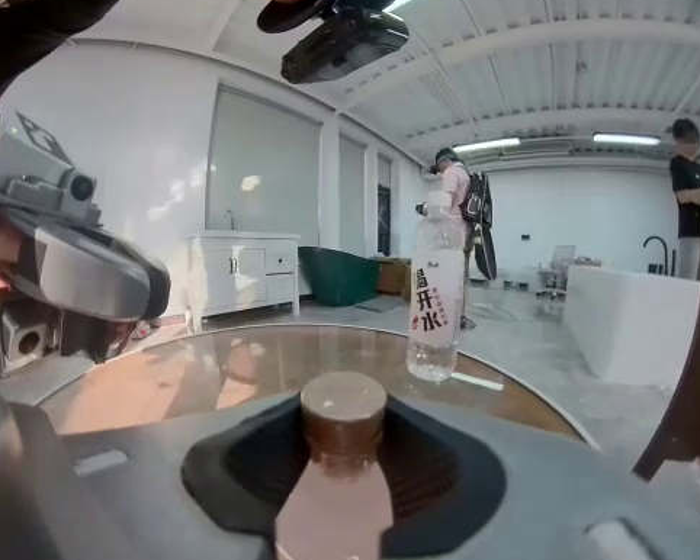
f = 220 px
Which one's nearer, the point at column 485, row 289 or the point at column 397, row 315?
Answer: The point at column 397, row 315
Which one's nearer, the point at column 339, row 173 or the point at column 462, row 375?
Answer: The point at column 462, row 375
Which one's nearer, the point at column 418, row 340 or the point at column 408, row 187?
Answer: The point at column 418, row 340
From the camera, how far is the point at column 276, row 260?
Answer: 202 centimeters
